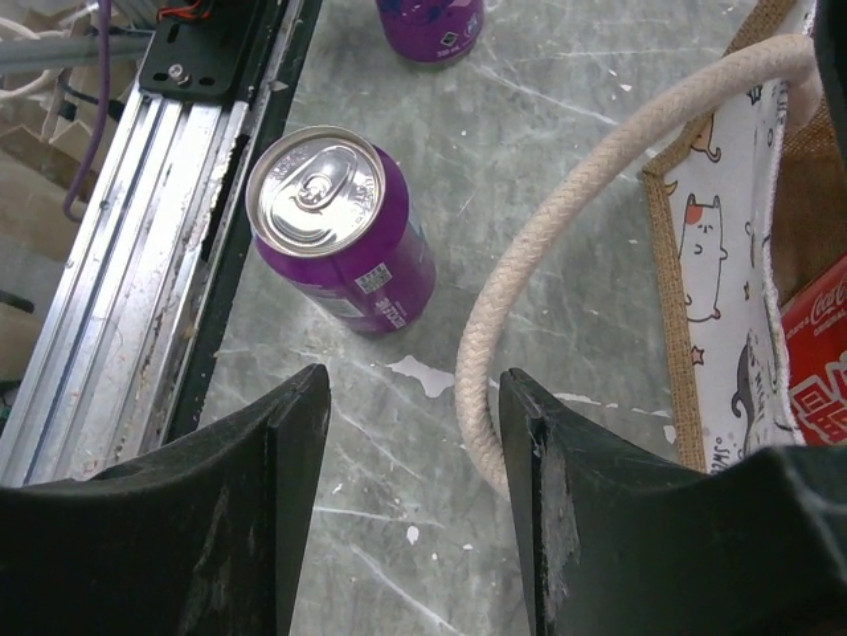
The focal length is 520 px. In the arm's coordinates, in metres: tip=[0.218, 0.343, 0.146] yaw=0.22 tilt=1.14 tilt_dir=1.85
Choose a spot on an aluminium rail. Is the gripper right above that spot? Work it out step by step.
Aluminium rail: at (121, 265)
Going straight down, the gripper lands at: (459, 410)
Gap right in the picture ~ -0.214 m
Gap up in the picture ~ 0.090 m
Picture right, in the arm's axes = (cos(yaw), sin(yaw)) = (cos(0.22), sin(0.22)) = (0.976, 0.218)
Picture up, in the arm's axes = (-sin(yaw), cos(yaw)) = (-0.218, 0.976)
Move = gap right * picture right + gap up * picture up = -0.214 * (0.976, 0.218) + 0.090 * (-0.218, 0.976) = (-0.228, 0.041) m
Target = tip + move = (0.218, 0.343) + (-0.228, 0.041) = (-0.010, 0.384) m
Distance to move = sqrt((-0.228)**2 + 0.041**2) = 0.232 m
Lined up (within 0.02 m)? 0.232 >= 0.02, so no
